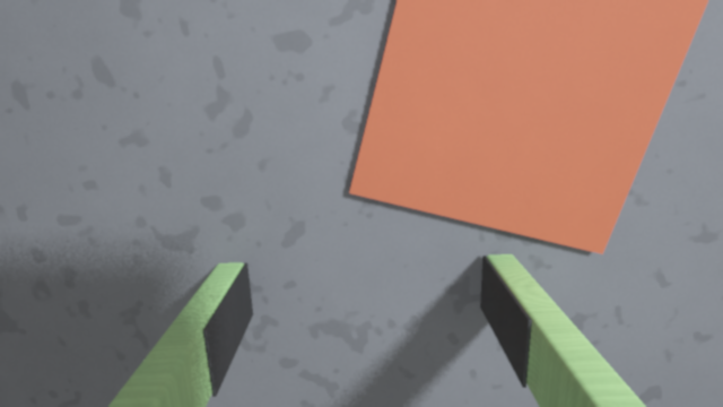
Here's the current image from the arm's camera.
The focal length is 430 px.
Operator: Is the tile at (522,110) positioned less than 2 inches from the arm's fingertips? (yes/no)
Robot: no
